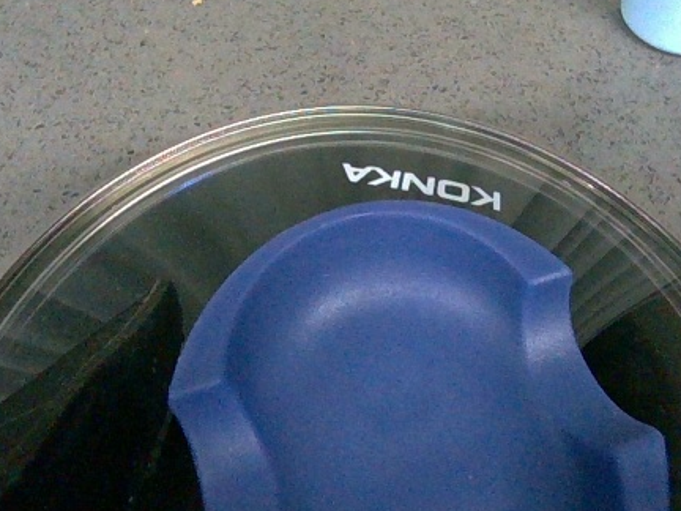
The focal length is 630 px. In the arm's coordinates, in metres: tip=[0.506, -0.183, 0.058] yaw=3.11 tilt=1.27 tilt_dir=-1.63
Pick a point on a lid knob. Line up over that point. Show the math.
Lid knob: at (410, 387)
Spot straight below the gripper: (423, 307)
Offset right in the image ~ -0.004 m
Offset up in the image ~ -0.018 m
Image right, in the arm's axes = (cos(yaw), sin(yaw)) = (cos(3.11), sin(3.11)) = (-1.000, 0.032)
Image up, in the arm's axes = (-sin(yaw), cos(yaw)) = (-0.032, -1.000)
Move = offset right * image right + offset up * image up = -0.004 * (-1.000, 0.032) + (-0.018) * (-0.032, -1.000) = (0.005, 0.018) m
Goal = tip + move = (0.506, -0.183) + (0.005, 0.018) = (0.511, -0.165) m
Length of the move = sqrt(0.005**2 + 0.018**2) = 0.019 m
Lined up before moving (within 0.02 m)? 0.019 < 0.02, so yes
